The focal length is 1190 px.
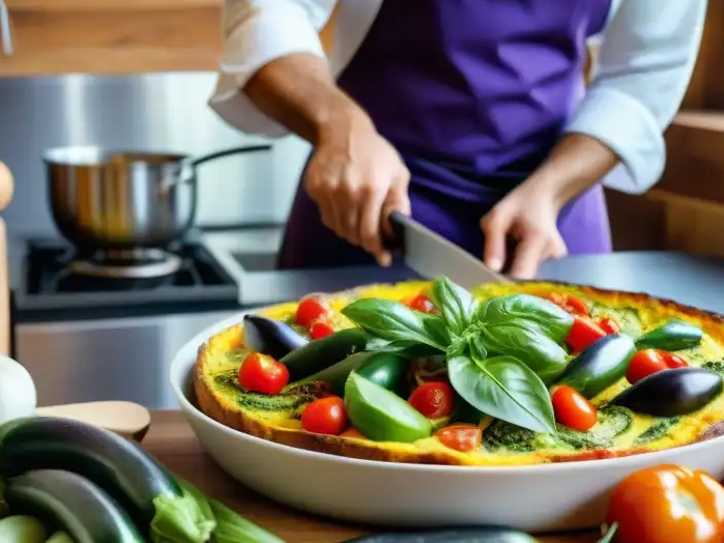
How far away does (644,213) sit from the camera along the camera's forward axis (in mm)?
2455

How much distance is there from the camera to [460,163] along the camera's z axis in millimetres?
1638

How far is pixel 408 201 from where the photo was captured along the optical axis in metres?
1.50

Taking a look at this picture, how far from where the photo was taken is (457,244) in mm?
1647

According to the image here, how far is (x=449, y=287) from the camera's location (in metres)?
0.86

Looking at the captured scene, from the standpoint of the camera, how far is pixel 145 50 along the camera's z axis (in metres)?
2.39

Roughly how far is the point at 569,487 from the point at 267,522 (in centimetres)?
20

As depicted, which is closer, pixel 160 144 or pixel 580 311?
pixel 580 311

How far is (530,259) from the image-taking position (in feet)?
4.51

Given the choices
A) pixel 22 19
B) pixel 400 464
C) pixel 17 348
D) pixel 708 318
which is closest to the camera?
pixel 400 464

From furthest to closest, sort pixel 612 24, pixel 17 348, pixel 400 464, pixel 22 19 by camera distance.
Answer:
pixel 22 19 → pixel 612 24 → pixel 17 348 → pixel 400 464

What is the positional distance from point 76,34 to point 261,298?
0.98 meters

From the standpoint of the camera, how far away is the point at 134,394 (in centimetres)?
151

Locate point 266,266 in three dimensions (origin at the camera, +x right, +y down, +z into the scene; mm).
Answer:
(-184, -9, 2313)

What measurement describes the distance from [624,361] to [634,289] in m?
0.76

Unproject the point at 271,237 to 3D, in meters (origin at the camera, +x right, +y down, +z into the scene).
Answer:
(-0.18, -0.07, 2.43)

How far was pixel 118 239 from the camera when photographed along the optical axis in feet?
5.94

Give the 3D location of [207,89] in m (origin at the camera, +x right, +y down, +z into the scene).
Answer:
(-0.31, -0.37, 2.43)

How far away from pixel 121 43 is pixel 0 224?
121cm

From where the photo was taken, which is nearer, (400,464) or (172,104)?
(400,464)

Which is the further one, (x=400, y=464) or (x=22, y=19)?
(x=22, y=19)

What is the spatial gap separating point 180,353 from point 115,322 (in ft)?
1.95

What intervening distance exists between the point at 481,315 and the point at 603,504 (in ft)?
0.57
